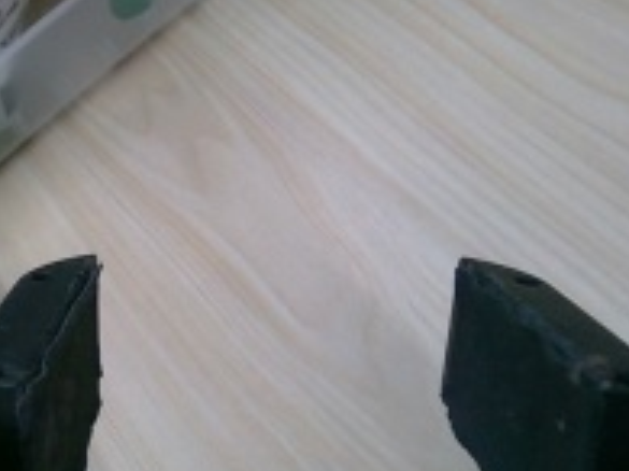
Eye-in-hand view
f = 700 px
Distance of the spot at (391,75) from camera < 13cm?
No.
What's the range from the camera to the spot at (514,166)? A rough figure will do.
Looks like 26cm.
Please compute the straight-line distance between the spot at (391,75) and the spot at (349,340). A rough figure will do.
Estimated: 11cm.
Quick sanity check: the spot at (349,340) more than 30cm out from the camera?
No.
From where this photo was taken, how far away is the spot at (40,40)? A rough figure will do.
26cm, roughly.
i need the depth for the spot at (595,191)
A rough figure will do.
25cm.
